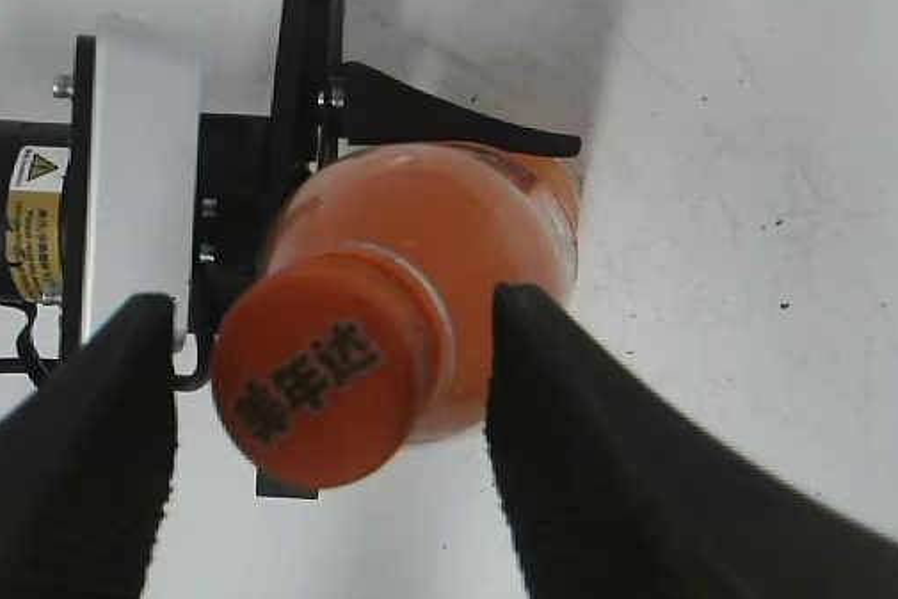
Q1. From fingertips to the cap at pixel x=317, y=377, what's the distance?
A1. Approximately 14 millimetres

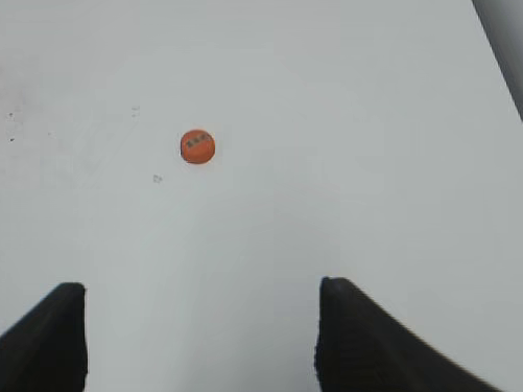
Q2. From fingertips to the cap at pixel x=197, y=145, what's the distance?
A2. Approximately 303 millimetres

